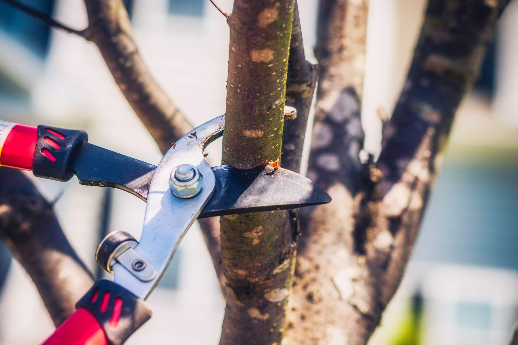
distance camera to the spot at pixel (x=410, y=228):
20.1 inches
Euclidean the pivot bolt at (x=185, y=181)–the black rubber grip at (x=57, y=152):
4.2 inches
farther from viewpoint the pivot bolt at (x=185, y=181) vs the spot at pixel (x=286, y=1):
The pivot bolt at (x=185, y=181)
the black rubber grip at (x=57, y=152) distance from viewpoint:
14.7 inches
